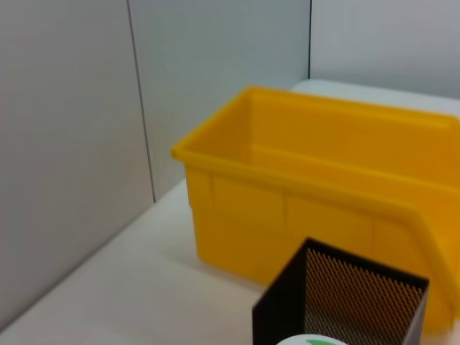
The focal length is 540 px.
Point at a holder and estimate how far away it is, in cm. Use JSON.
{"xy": [347, 301], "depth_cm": 33.2}
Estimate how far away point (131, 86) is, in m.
0.51
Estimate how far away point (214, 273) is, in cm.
47.1
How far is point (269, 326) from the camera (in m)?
0.30
